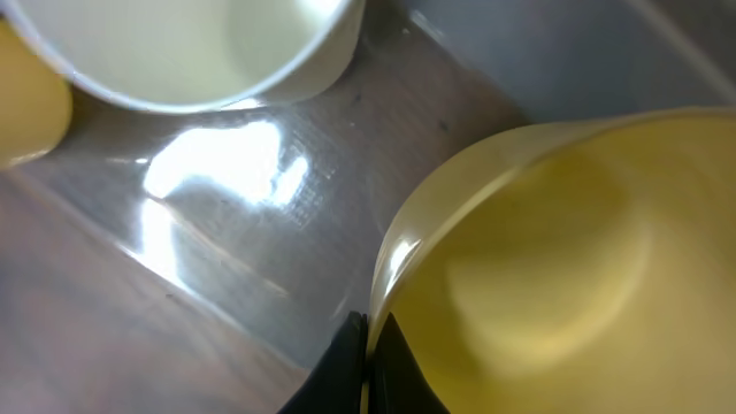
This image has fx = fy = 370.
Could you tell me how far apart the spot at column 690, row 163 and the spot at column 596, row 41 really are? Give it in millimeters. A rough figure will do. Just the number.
64
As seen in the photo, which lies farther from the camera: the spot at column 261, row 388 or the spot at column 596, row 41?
spot at column 261, row 388
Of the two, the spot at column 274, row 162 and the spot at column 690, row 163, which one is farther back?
spot at column 274, row 162
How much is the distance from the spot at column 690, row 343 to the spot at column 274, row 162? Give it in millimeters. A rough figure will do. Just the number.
173
